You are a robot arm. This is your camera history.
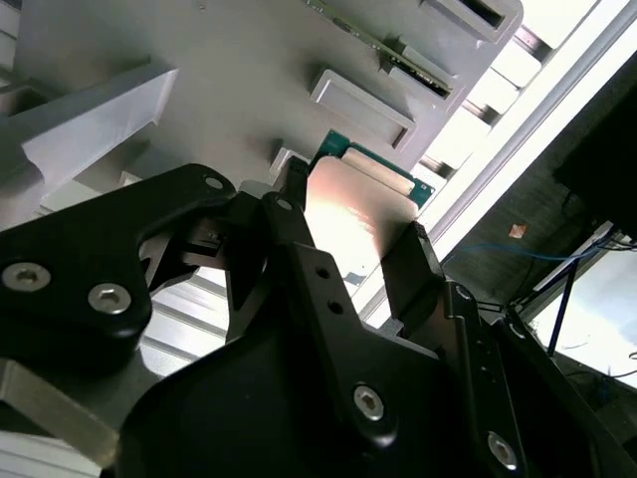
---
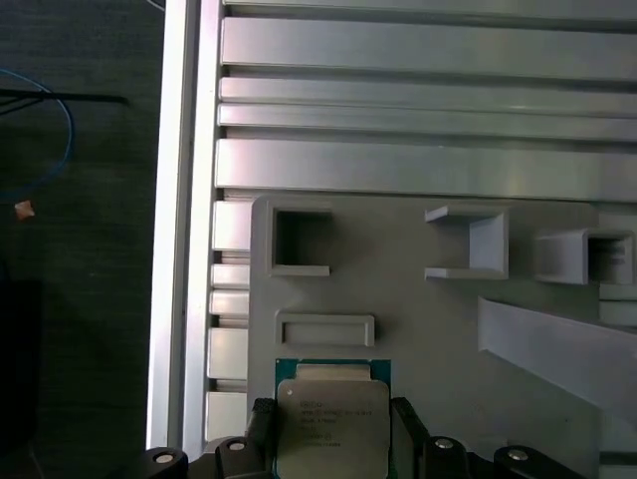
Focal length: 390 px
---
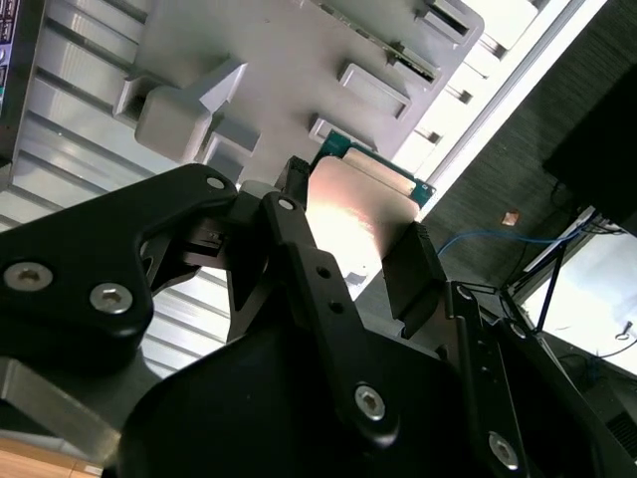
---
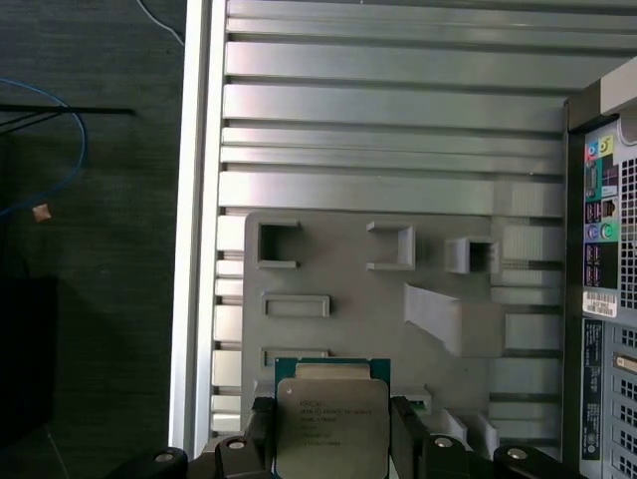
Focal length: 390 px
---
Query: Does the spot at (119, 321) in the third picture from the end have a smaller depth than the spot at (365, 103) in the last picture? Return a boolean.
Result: false
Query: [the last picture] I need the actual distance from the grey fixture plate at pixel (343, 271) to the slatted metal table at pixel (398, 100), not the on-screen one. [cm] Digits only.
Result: 16.2
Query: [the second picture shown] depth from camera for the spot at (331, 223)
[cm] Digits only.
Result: 24.2
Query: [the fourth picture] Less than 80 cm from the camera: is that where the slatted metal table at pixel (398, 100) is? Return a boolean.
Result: true
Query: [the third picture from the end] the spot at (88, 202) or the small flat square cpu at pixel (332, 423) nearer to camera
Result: small flat square cpu at pixel (332, 423)
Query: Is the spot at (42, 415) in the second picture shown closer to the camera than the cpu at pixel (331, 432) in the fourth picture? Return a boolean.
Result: false
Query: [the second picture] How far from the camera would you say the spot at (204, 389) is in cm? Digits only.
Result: 24.6
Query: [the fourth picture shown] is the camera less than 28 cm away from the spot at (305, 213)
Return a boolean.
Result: false
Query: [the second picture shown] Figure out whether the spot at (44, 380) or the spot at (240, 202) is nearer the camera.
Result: spot at (240, 202)
